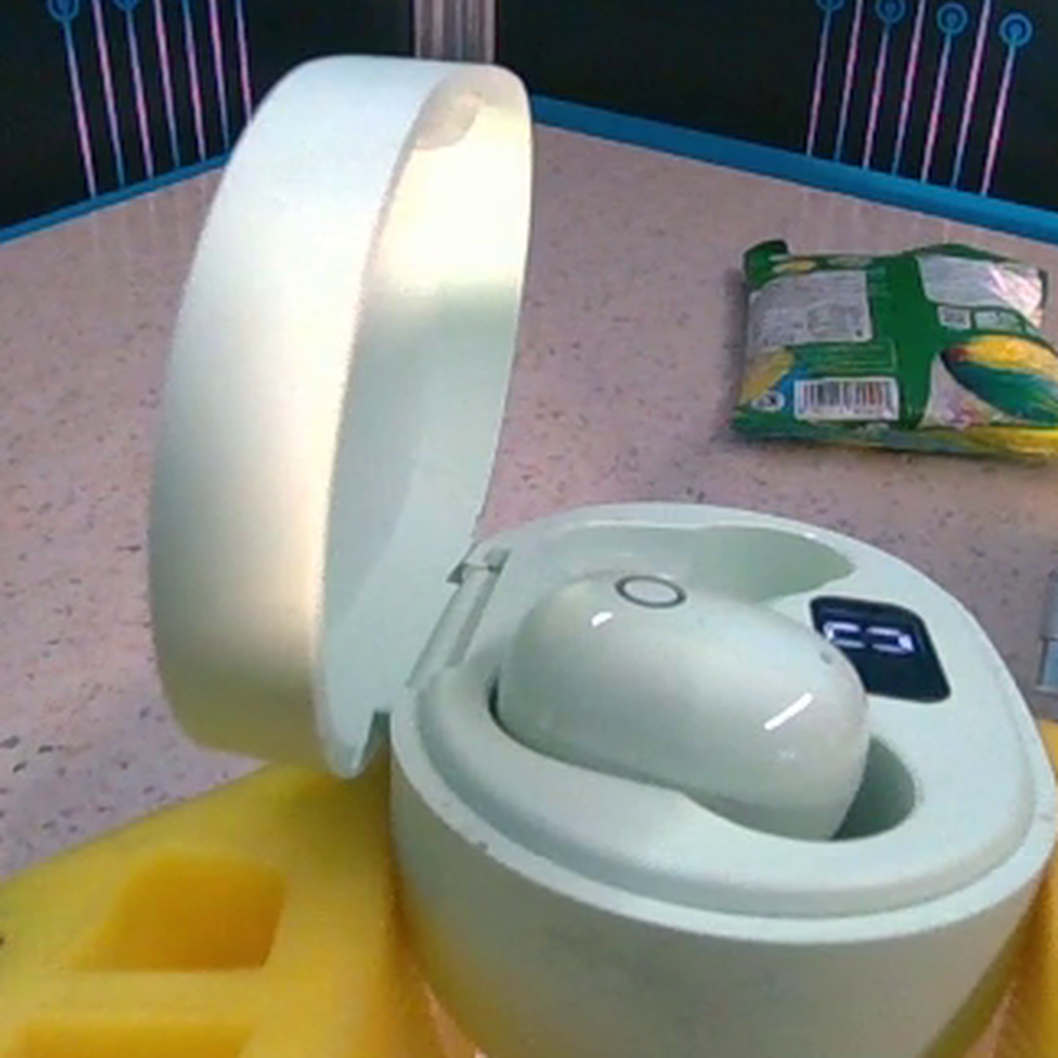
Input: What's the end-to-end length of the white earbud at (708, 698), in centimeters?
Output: about 2.0 cm
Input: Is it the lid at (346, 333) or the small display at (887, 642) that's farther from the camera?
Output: the small display
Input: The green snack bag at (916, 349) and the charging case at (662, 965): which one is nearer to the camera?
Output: the charging case
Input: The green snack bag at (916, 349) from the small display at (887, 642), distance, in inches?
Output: about 15.2 in
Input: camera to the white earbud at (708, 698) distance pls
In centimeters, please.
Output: about 6.5 cm
